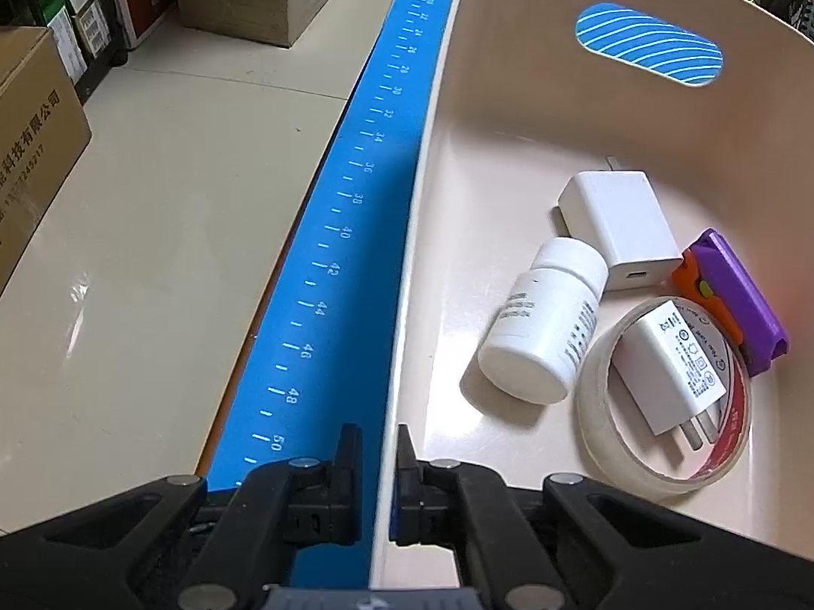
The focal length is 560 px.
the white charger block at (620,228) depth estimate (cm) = 23.0
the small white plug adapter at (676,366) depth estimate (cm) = 19.4
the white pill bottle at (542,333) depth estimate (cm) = 19.4
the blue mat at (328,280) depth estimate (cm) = 24.5
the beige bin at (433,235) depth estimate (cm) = 24.3
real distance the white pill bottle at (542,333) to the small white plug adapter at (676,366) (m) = 0.059
